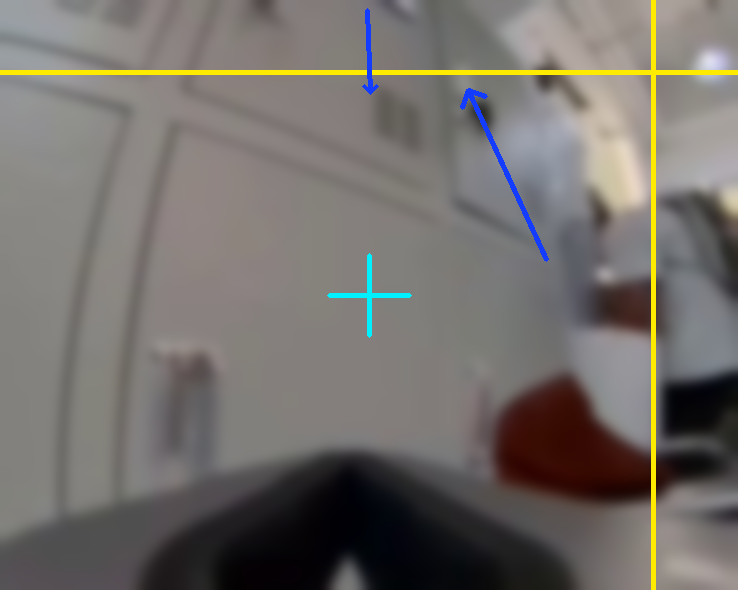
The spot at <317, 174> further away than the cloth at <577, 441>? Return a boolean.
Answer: true
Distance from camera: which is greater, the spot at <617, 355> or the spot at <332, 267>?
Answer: the spot at <617, 355>
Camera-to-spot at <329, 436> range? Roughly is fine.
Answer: about 25 cm
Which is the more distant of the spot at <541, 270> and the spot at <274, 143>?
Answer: the spot at <541, 270>
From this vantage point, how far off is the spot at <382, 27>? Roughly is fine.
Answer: about 37 cm
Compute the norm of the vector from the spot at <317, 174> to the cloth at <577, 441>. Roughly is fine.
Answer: about 25 cm
